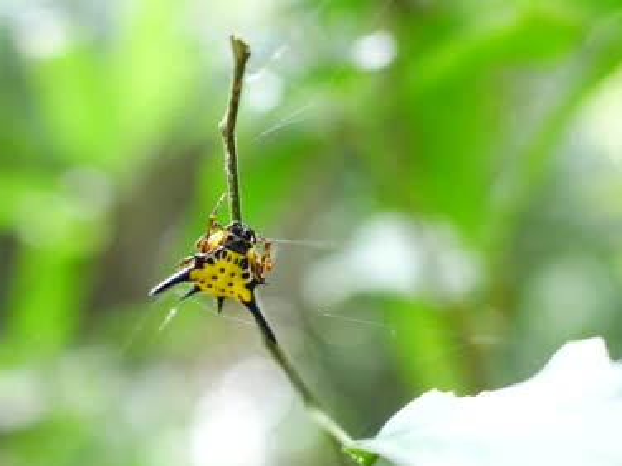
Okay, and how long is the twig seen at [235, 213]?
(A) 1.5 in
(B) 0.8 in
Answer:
A
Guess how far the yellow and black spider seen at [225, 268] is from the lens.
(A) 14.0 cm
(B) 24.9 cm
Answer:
A
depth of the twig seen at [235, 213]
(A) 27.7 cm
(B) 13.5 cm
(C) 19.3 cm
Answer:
B
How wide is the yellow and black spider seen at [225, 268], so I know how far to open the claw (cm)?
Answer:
1.1 cm
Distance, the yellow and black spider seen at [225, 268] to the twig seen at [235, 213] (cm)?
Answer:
0.7 cm
